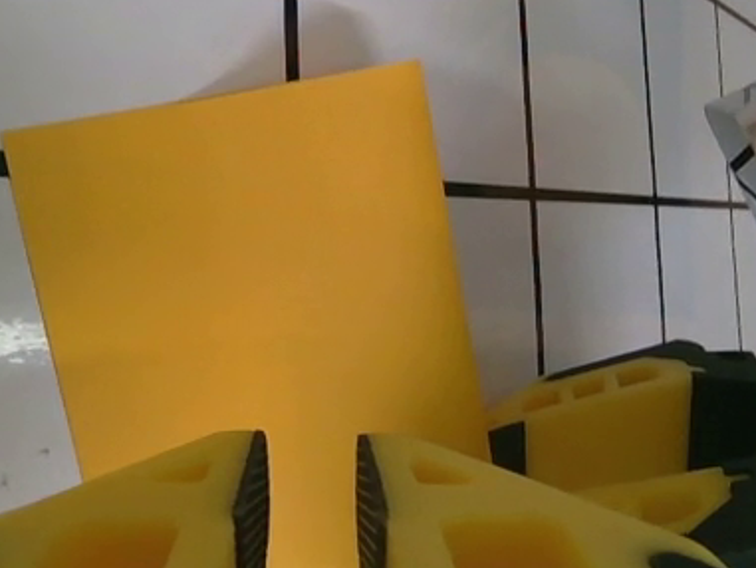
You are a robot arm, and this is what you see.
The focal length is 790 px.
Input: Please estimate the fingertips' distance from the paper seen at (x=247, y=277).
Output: I estimate 5.3 centimetres.
